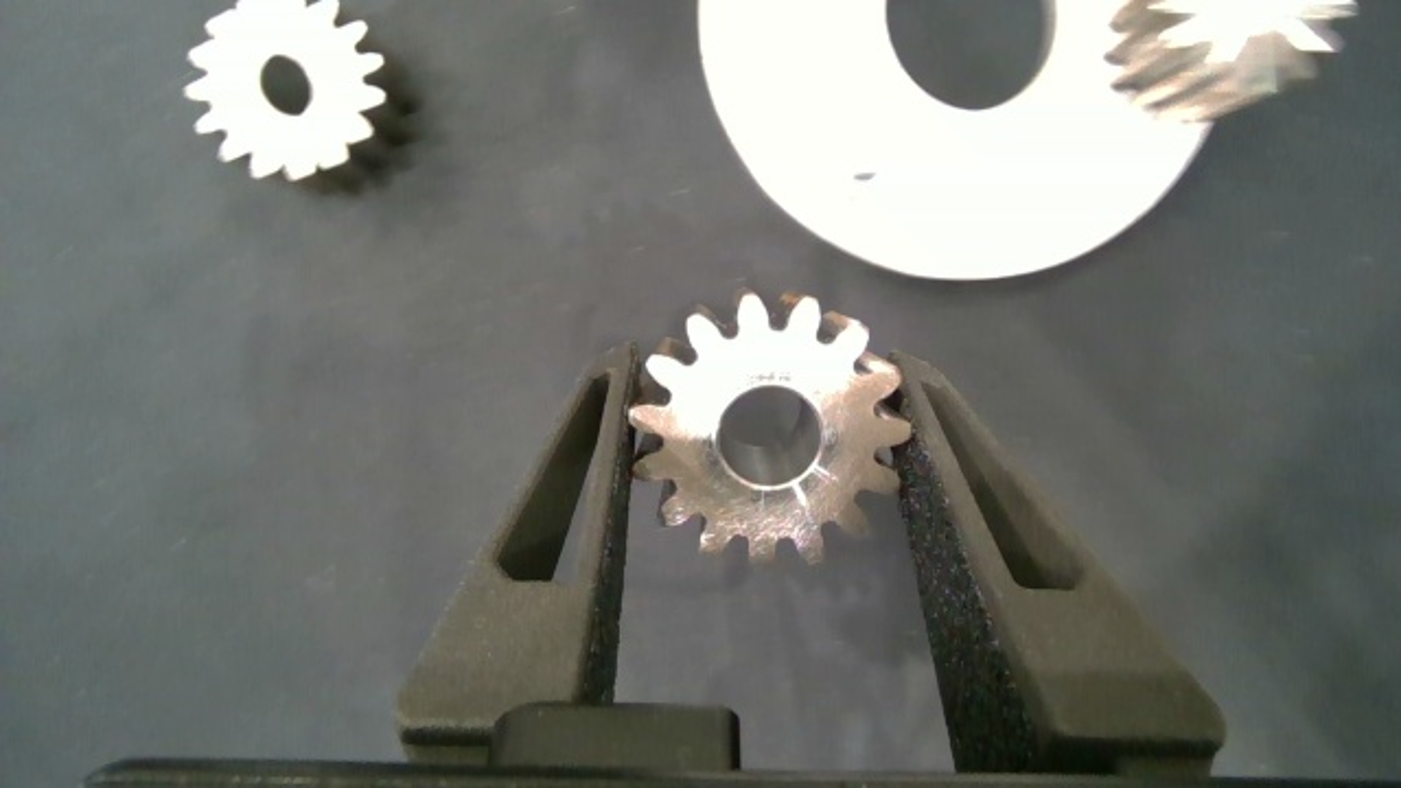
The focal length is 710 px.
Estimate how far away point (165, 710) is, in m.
0.20
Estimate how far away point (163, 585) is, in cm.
19.3
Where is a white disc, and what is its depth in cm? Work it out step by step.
Position in the image: (962, 163)
Opposite edges: (732, 140), (1202, 140)
Size in the image = 1202 - 732 = 470 px
Real size ≈ 12.4 cm
Distance = focal length · real size / size in the image = 710 · 12.4 / 470 = 18.7 cm
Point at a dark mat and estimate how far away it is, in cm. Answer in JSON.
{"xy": [329, 395], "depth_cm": 19.0}
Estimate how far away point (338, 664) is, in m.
0.20
